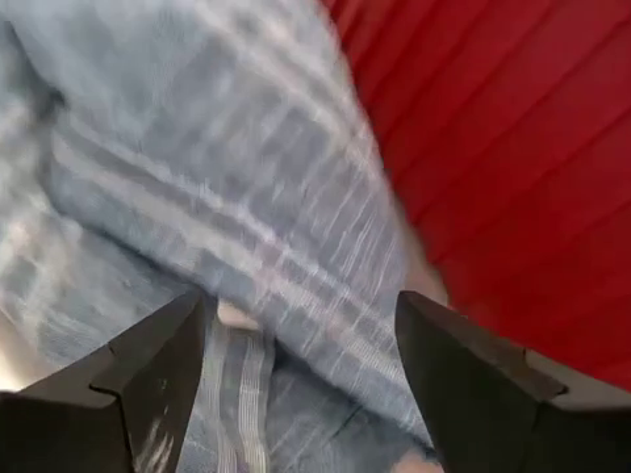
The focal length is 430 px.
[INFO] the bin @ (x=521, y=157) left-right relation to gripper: right
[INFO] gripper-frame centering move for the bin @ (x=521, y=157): right: 11 centimetres, up: 2 centimetres
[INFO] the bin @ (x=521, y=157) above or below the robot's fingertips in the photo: above
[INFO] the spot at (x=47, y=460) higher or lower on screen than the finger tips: lower
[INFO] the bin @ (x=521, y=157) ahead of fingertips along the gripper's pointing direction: 11 centimetres
